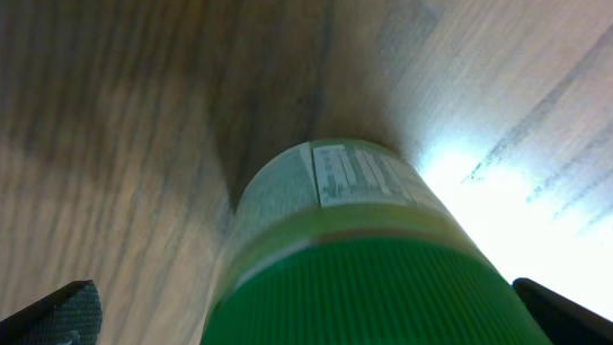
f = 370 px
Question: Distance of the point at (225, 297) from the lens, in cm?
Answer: 6.6

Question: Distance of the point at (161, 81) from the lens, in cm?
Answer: 11.1

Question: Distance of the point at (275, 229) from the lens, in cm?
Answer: 7.3

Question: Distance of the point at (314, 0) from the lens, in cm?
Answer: 10.4

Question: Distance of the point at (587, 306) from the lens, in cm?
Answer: 14.9

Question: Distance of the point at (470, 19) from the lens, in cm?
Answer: 10.7

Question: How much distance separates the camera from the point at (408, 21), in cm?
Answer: 10.7

